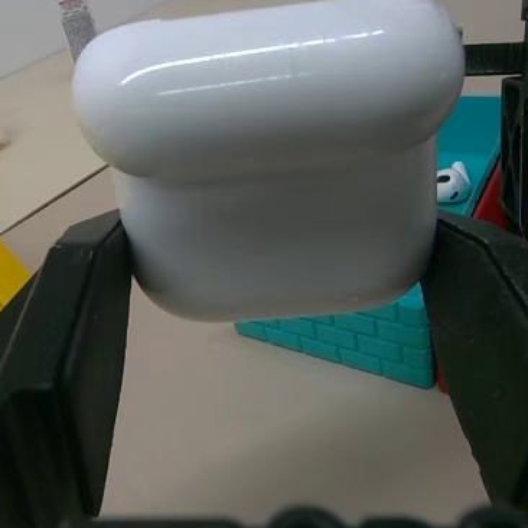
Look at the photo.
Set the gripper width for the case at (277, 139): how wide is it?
About 4.7 cm across.
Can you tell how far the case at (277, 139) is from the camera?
I'd estimate 7.0 cm.
